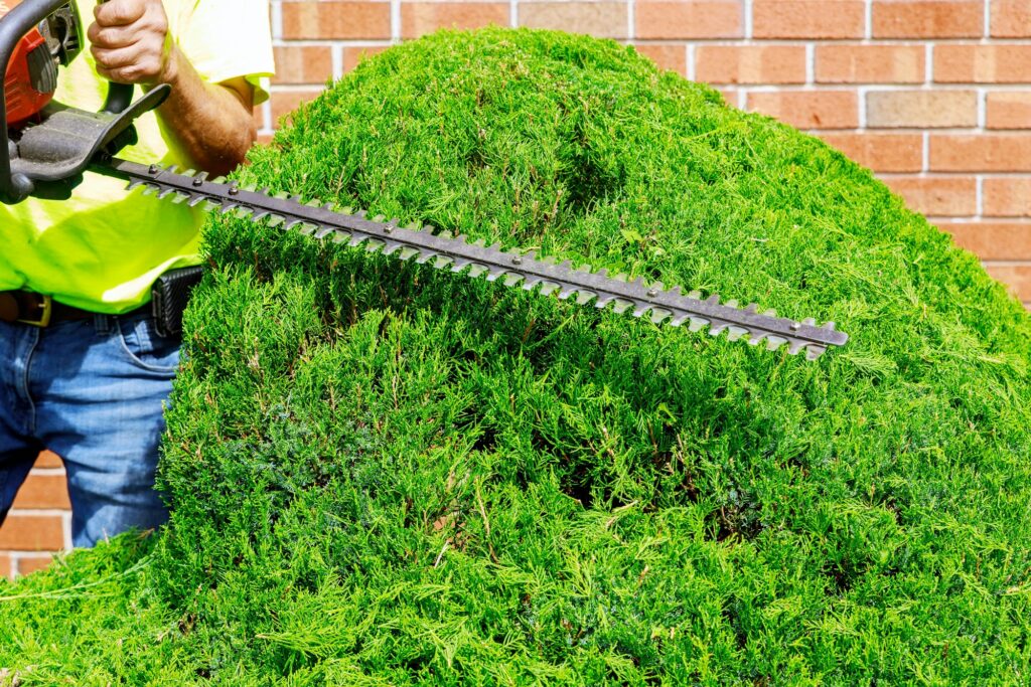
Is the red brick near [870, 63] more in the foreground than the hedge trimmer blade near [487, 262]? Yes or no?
No
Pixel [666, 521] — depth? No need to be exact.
1.4 m
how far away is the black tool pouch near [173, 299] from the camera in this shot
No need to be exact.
1.8 m
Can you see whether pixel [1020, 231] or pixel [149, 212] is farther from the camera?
Pixel [1020, 231]
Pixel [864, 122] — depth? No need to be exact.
2.5 m
